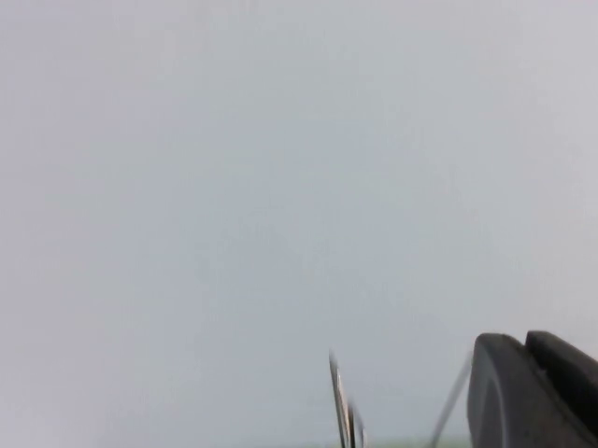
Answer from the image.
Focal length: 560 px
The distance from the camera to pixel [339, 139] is 53.8 cm.
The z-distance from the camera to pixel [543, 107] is 54.5 cm.
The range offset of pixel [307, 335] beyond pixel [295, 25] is 9.4 cm.
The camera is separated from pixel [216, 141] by 52.8 cm.
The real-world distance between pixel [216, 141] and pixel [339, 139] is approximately 11.7 cm.
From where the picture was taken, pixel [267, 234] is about 56.4 cm away.
